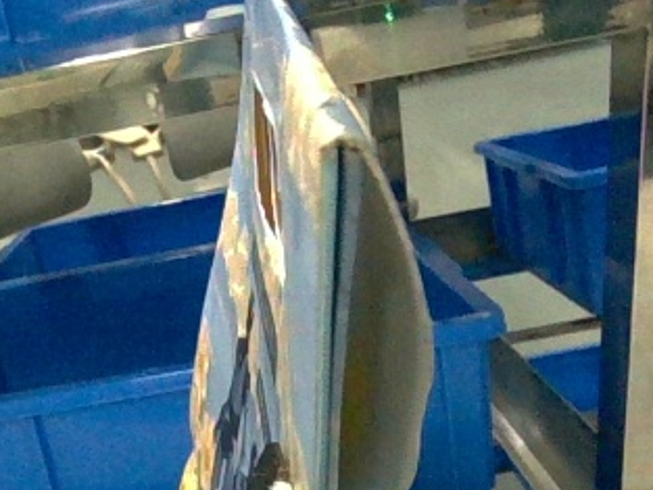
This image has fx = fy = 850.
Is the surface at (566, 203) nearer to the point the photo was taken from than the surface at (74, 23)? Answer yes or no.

No.

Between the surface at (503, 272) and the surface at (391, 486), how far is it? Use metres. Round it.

Just about 1.19 meters.

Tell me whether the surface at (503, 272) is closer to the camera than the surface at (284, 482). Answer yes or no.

No.

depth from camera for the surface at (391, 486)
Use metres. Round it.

Estimated at 0.09 meters.

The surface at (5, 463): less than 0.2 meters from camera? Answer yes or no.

No.

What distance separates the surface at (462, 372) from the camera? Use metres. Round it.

Roughly 0.60 meters.

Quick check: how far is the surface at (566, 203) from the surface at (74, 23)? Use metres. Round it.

approx 0.59 meters

